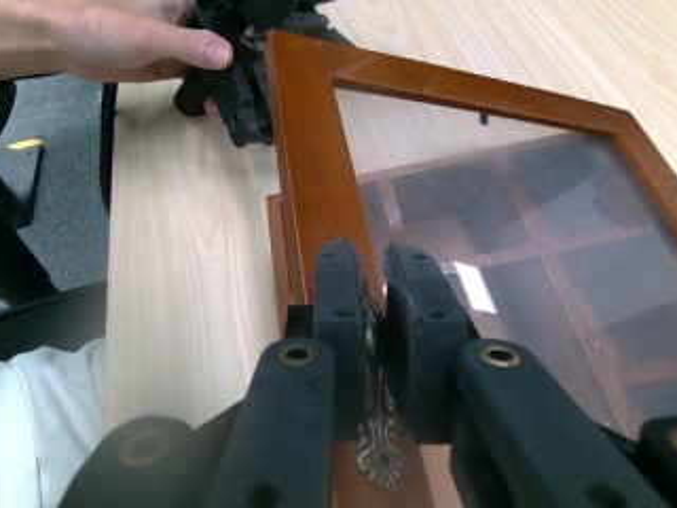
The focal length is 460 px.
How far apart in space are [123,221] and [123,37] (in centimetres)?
12.2

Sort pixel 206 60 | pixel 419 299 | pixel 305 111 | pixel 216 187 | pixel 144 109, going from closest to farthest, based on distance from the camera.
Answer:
1. pixel 419 299
2. pixel 305 111
3. pixel 206 60
4. pixel 216 187
5. pixel 144 109

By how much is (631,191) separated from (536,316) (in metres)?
0.115

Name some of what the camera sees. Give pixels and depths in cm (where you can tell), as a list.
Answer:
- small ornate metal clasp [375,449]: 8.9 cm
- lid [536,212]

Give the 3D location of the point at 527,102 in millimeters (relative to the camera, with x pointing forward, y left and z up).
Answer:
(245, -100, 80)

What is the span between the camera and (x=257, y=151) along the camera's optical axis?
345 mm

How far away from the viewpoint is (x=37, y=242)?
1.165m

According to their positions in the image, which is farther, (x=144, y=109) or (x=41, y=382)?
(x=144, y=109)

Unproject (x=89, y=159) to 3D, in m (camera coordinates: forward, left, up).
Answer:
(1.296, 0.712, 0.270)

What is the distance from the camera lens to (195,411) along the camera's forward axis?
9.84 inches

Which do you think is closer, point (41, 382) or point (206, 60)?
point (206, 60)

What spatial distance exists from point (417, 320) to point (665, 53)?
1.273 ft

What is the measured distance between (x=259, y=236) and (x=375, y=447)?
0.754 ft

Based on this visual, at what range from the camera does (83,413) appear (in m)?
0.327

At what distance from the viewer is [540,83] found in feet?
1.138

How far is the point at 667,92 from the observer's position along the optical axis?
0.327m

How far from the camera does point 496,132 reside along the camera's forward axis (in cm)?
22.7

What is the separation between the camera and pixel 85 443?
1.038 ft
